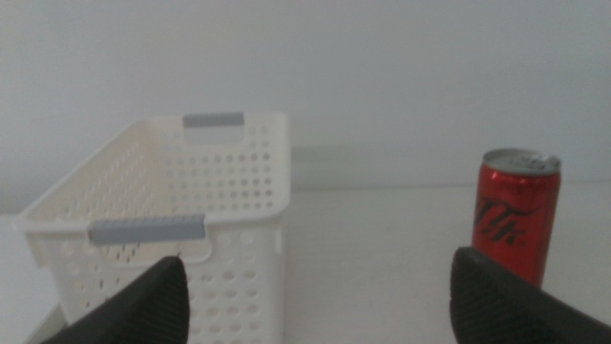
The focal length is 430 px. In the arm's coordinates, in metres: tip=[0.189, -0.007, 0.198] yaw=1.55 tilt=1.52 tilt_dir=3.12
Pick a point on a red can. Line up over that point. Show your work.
Red can: at (518, 185)
Going straight down, the gripper lands: below the image
Gap right in the image ≈ 0.139 m
Gap up in the image ≈ 0.167 m
Image right, in the arm's axes = (cos(yaw), sin(yaw)) = (cos(1.55), sin(1.55)) = (0.021, 1.000)
Image up, in the arm's axes = (-sin(yaw), cos(yaw)) = (-1.000, 0.021)
Move = gap right * image right + gap up * image up = 0.139 * (0.021, 1.000) + 0.167 * (-1.000, 0.021) = (-0.164, 0.143) m
New position = tip + move = (0.189, -0.007) + (-0.164, 0.143) = (0.025, 0.136) m
Distance to move = sqrt((-0.164)^2 + 0.143^2) = 0.218 m
Lined up before moving (within 0.02 m)? 0.218 >= 0.02, so no
